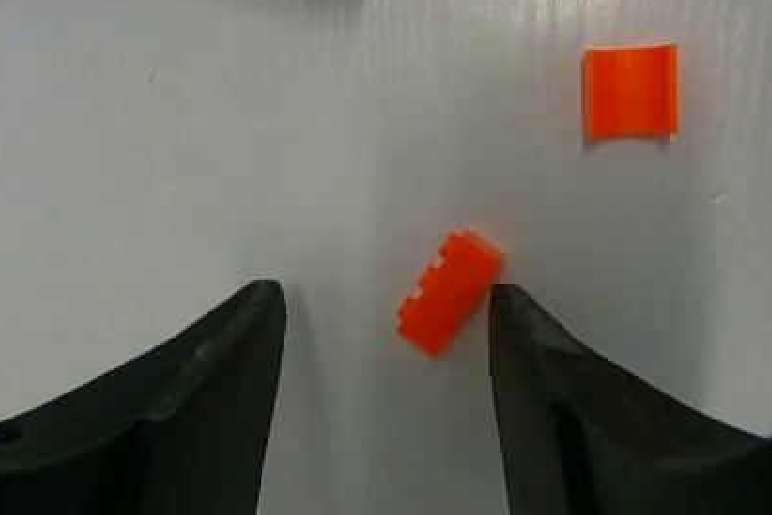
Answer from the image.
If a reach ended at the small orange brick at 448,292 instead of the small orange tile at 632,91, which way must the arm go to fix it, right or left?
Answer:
right
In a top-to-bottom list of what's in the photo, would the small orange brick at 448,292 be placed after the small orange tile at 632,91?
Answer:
yes
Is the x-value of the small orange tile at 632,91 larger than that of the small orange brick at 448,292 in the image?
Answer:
yes
